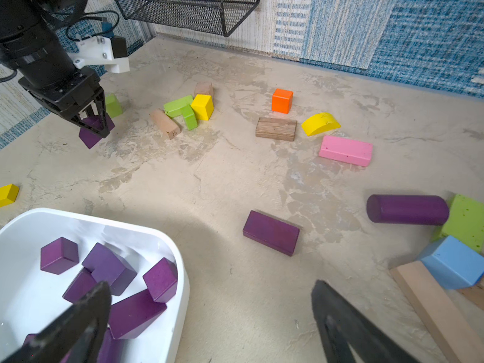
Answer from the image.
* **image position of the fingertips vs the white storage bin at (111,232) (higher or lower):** lower
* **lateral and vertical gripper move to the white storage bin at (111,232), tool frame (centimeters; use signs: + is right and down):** -12, 7
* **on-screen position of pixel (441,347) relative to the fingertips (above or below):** below
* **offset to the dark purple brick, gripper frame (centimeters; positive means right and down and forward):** -20, 0, 27
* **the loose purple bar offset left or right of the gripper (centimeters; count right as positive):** 7
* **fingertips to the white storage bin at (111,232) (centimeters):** 18
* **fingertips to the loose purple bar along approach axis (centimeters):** 13
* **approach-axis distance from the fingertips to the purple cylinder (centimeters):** 12
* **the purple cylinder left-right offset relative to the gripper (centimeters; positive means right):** 20
